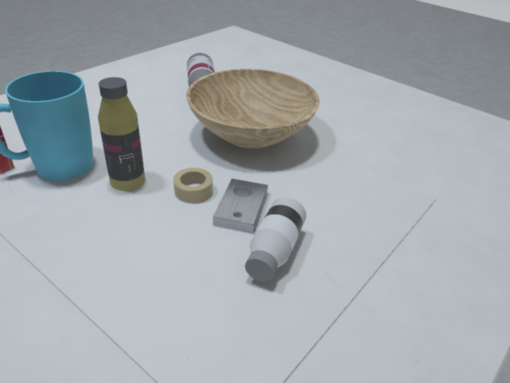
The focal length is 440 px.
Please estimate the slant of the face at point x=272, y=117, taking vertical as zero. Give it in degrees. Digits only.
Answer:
50
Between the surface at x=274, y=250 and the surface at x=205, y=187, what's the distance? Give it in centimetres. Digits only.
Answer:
14.3
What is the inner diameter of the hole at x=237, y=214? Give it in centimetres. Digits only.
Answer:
1.0
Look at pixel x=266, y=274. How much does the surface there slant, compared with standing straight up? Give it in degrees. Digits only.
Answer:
0
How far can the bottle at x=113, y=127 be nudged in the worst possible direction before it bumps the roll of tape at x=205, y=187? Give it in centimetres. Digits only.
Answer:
4.2
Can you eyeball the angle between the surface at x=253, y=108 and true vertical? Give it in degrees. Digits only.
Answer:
49
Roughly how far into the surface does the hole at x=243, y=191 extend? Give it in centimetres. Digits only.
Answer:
0.4
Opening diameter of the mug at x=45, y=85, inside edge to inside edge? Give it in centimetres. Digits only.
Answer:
8.2
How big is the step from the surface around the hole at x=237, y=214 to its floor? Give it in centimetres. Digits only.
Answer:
0.4
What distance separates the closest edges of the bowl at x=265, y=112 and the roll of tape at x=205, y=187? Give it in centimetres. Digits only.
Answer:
5.7
